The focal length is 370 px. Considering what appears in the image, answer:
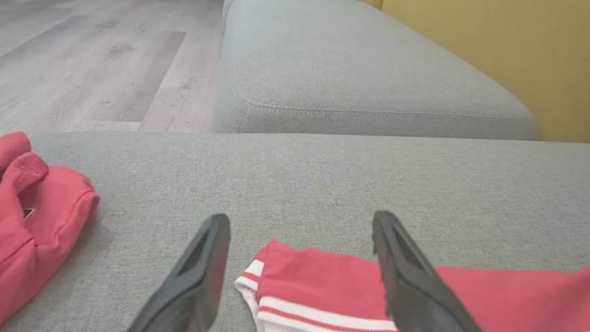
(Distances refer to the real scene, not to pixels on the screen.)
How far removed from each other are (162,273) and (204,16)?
275.5 cm

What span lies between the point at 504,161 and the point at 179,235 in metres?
0.325

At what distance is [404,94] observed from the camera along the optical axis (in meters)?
0.607

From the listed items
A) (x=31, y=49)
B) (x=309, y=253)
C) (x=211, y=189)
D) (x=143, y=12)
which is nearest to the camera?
(x=309, y=253)

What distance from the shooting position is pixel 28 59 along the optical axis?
159.3cm

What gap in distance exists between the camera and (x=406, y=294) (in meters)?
0.077

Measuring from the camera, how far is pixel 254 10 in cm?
106.6

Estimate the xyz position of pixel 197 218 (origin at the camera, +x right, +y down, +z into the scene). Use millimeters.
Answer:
(-68, 37, 256)

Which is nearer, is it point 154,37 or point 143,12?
point 154,37

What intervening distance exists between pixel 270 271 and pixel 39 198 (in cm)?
16.8

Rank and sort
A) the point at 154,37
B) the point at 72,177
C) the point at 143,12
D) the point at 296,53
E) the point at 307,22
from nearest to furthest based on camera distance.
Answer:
1. the point at 72,177
2. the point at 296,53
3. the point at 307,22
4. the point at 154,37
5. the point at 143,12

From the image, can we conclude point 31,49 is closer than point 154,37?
Yes

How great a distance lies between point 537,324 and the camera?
18.2 centimetres

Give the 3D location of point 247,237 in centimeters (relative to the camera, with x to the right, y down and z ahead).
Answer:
(-3.2, 4.8, 24.2)

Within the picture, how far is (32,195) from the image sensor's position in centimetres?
24.2

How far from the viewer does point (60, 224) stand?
0.210 m

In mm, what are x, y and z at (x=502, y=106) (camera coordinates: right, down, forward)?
(362, -103, 636)

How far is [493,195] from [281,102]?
34.3cm

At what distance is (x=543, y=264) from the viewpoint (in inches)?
9.34

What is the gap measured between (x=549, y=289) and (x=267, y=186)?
0.202 meters

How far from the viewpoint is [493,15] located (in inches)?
33.02

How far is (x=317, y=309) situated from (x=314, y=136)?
0.809 ft
